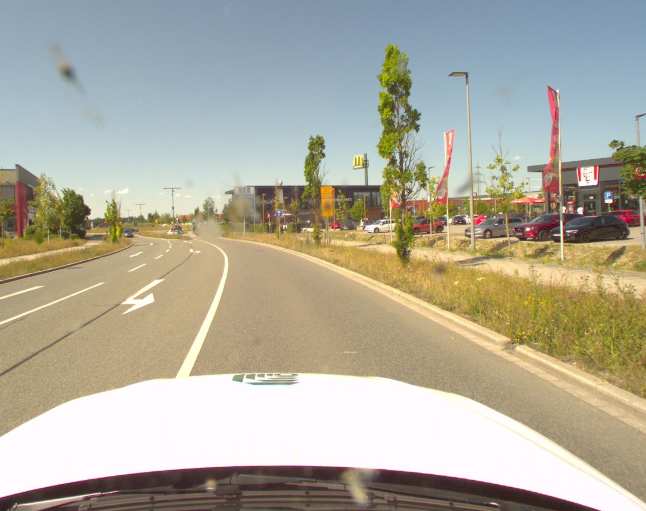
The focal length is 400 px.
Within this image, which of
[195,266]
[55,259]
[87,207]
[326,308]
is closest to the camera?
[326,308]

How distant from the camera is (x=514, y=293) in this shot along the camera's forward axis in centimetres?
825

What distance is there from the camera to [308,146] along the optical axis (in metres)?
22.3

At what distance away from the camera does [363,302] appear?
8276 mm

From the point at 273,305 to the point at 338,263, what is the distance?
729cm

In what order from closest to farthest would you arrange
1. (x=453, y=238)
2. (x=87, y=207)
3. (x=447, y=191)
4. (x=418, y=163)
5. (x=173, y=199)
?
(x=418, y=163) < (x=447, y=191) < (x=453, y=238) < (x=173, y=199) < (x=87, y=207)

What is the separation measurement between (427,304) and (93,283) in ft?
29.5

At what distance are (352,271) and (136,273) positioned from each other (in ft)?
23.7

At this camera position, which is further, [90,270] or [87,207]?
[87,207]

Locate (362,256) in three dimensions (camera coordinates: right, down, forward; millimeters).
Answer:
(1388, 0, 16035)

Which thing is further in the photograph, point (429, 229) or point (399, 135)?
point (429, 229)

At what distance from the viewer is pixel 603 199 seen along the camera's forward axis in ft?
146

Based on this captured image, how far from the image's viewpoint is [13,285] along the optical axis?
11182mm

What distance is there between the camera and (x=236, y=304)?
772 centimetres

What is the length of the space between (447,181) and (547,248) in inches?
245

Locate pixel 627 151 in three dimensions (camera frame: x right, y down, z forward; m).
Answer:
(9.52, -3.33, 14.35)

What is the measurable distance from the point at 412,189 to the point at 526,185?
11073 millimetres

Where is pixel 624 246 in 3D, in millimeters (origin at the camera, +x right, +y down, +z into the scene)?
(13716, -532, 21283)

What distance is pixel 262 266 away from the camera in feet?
48.4

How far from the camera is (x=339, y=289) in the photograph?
32.0 feet

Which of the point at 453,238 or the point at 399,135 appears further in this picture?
the point at 453,238

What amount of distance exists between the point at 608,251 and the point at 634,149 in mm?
7475

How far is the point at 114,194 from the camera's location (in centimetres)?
3669
